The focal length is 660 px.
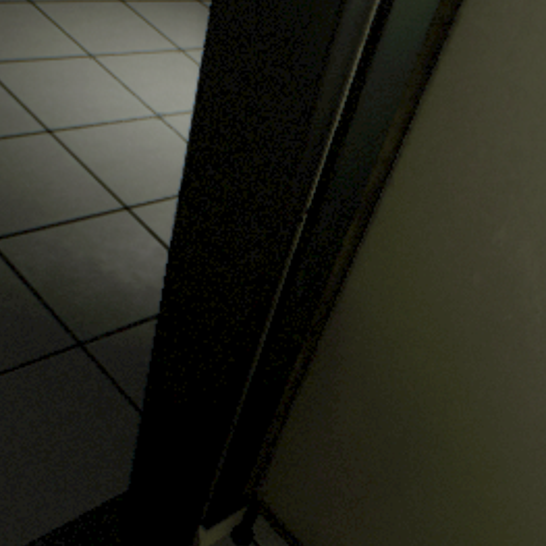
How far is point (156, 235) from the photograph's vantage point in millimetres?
2443

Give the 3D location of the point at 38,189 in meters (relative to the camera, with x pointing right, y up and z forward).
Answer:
(-0.79, 0.25, 2.47)

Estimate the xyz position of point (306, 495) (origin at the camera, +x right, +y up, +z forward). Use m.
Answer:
(0.07, -0.46, 1.31)

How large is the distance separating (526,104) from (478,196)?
119 mm

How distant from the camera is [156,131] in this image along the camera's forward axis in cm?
299

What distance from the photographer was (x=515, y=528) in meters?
0.94

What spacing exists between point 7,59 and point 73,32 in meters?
0.47

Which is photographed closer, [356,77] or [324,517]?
[356,77]

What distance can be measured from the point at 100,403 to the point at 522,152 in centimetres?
134

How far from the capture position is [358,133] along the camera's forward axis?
2.96 feet

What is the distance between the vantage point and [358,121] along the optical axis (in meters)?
0.88

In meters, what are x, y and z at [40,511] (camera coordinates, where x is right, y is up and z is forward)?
(-0.54, -0.56, 1.51)

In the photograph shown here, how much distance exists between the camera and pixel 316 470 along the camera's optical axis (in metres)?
1.26

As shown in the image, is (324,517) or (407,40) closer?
(407,40)

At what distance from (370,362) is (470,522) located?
31 cm

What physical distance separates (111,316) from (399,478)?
1222mm

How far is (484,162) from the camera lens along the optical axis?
856 mm

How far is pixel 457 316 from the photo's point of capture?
3.06ft

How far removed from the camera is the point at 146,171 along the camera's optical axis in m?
2.74

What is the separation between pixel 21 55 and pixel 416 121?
265 cm

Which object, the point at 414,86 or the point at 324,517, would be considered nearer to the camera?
the point at 414,86
